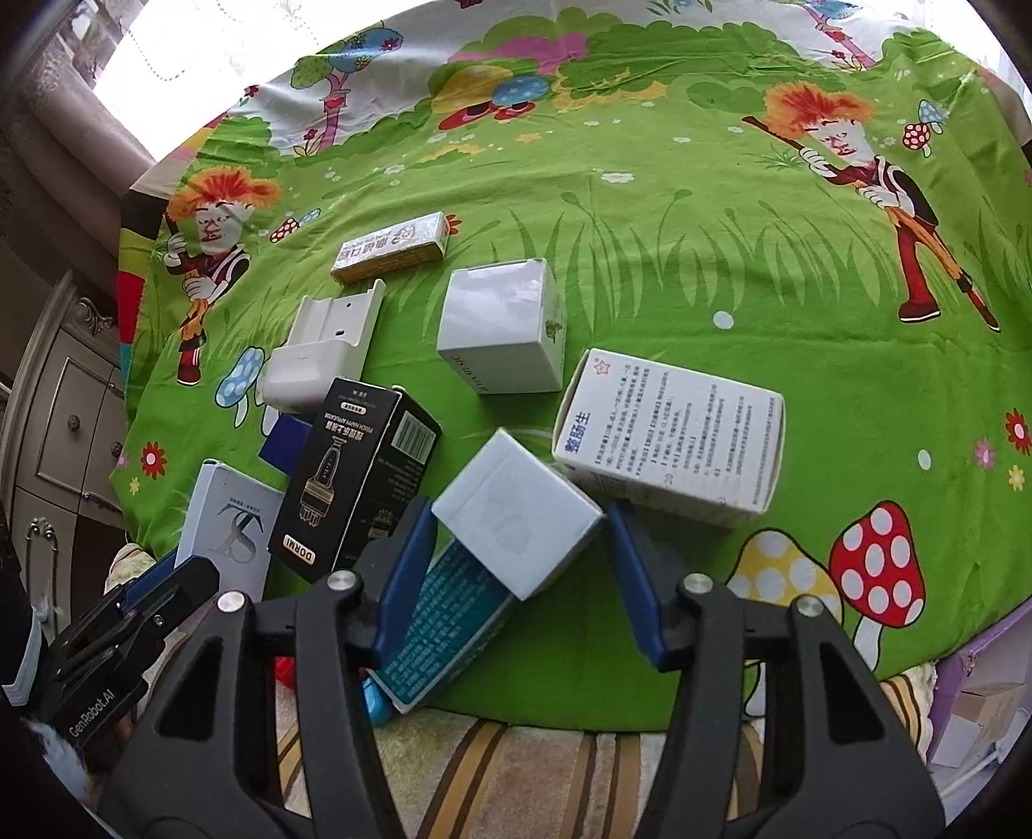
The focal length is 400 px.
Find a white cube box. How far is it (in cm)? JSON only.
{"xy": [499, 330], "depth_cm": 13.9}
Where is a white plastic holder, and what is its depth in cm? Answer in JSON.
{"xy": [315, 349], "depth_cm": 18.9}
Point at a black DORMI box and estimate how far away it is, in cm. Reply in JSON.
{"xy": [354, 478], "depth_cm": 13.4}
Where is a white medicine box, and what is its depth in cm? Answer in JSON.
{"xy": [671, 433], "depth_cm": 11.0}
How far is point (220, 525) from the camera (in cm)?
13.0
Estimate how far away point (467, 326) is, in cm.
14.4
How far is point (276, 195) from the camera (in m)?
0.324
